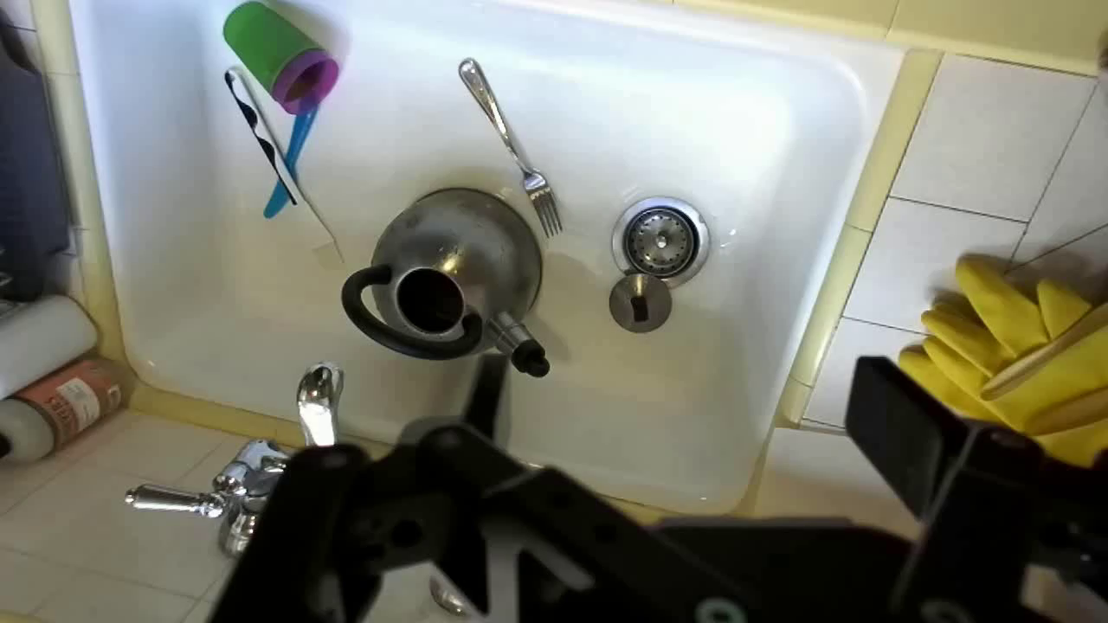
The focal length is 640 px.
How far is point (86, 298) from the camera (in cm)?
69.0
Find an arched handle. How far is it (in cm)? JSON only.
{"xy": [375, 275], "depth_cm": 65.5}
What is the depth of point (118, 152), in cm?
64.8
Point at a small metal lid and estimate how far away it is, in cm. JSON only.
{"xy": [640, 304], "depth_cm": 73.9}
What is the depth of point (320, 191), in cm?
78.0
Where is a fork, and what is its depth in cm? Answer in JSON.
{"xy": [540, 193], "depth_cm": 73.0}
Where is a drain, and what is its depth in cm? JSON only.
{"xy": [660, 236], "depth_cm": 73.7}
